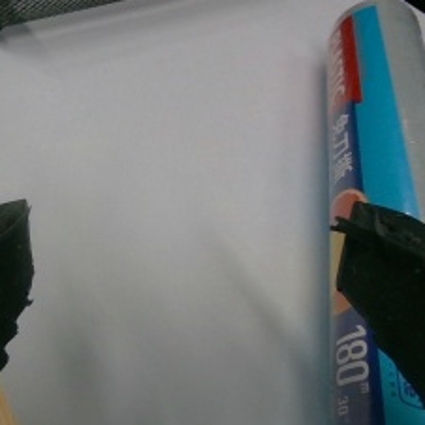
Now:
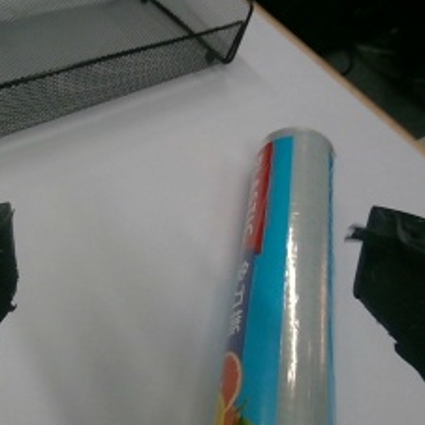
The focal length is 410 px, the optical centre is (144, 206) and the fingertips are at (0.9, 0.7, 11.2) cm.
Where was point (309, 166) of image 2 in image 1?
[399, 28]
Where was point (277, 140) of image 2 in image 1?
[356, 12]
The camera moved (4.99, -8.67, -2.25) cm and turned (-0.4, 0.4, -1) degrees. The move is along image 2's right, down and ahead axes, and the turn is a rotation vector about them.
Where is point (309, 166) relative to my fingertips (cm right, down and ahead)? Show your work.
Match in image 1: (399, 28)
Lens distortion: small
Corrected for the turn = (399, 28) rotated by (0.4, -0.4, 1) degrees = (399, 30)
Parallax in y = 30 - 166 = -136 px
Pixels from centre = 30 - 206 = -176 px
Depth = (focal length * move down - pixels from centre * move ahead) / parallax = (410 * (-8.67) - (-176) * (-2.25)) / (-136) = (-3554.7 - 396) / (-136) = -3950.7 / (-136) = 29.0 cm
Right of the camera = (x - centre x) * depth / focal length = (309 - 144) * 29.0 / 410 = 11.7 cm
Down from the camera = (y - centre y) * depth / focal length = (166 - 206) * 29.0 / 410 = -2.8 cm
From the fingertips = (right, down, depth) - fingertips = (11.7, -2.8, 29.0) - (0.9, 0.7, 11.2) = (10.8, -3.5, 17.8) cm
Between the fingers? no
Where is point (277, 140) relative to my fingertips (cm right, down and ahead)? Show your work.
Match in image 1: (356, 12)
Lens distortion: small
Corrected for the turn = (356, 12) rotated by (0.4, -0.4, 1) degrees = (356, 13)
Parallax in y = 13 - 140 = -127 px
Pixels from centre = 13 - 206 = -193 px
Depth = (focal length * move down - pixels from centre * move ahead) / parallax = (410 * (-8.67) - (-193) * (-2.25)) / (-127) = (-3554.7 - 434.25) / (-127) = -3988.95 / (-127) = 31.4 cm
Right of the camera = (x - centre x) * depth / focal length = (277 - 144) * 31.4 / 410 = 10.2 cm
Down from the camera = (y - centre y) * depth / focal length = (140 - 206) * 31.4 / 410 = -5.1 cm
From the fingertips = (right, down, depth) - fingertips = (10.2, -5.1, 31.4) - (0.9, 0.7, 11.2) = (9.3, -5.8, 20.2) cm
Between the fingers? no
